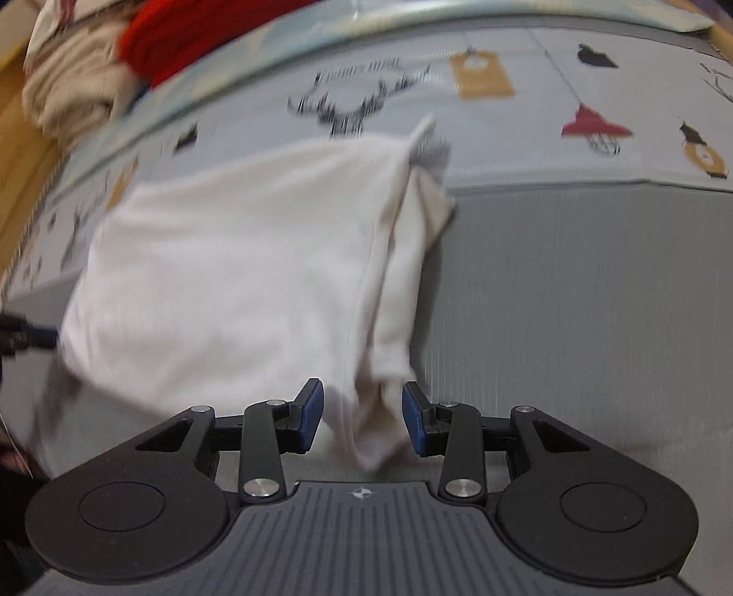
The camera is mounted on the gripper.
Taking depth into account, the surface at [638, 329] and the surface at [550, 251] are 8.4 centimeters apart.
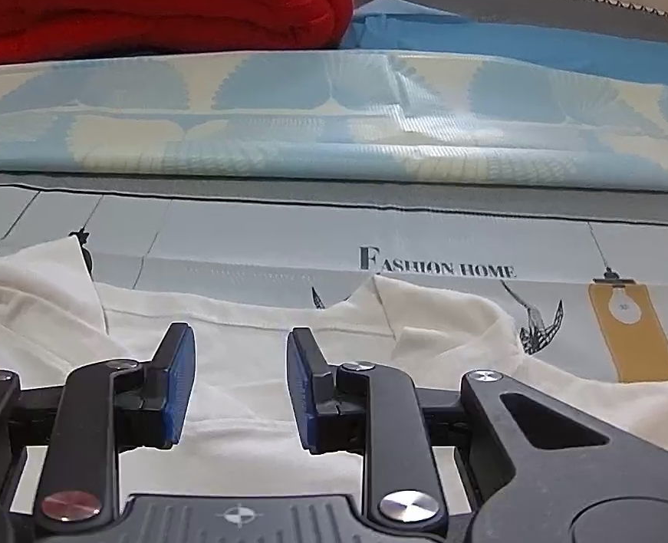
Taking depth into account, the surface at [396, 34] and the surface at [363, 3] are 12.7 centimeters apart.
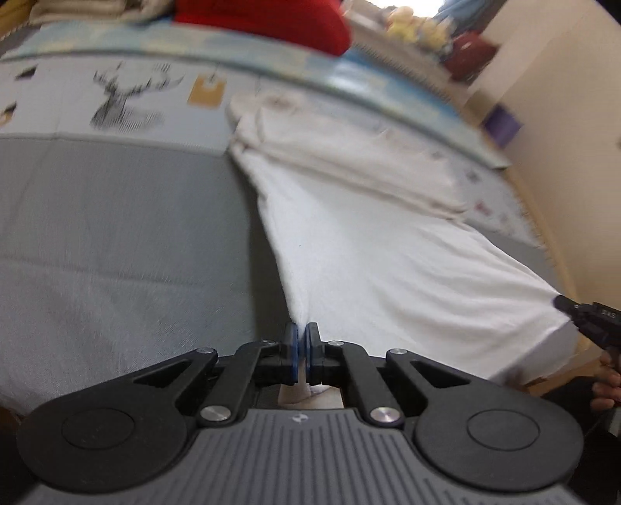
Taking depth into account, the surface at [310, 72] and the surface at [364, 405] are 78.5 centimeters apart.
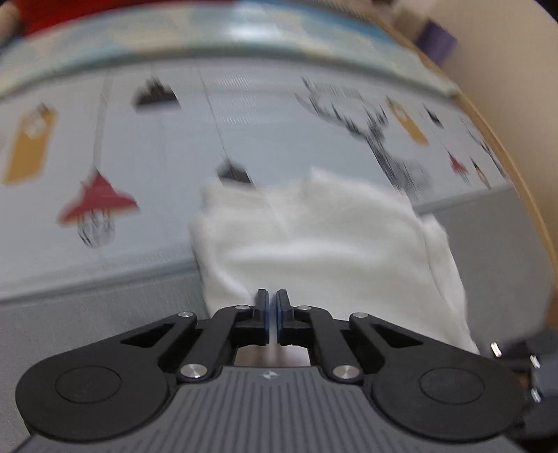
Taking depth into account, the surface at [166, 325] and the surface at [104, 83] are 33.7 centimeters apart.
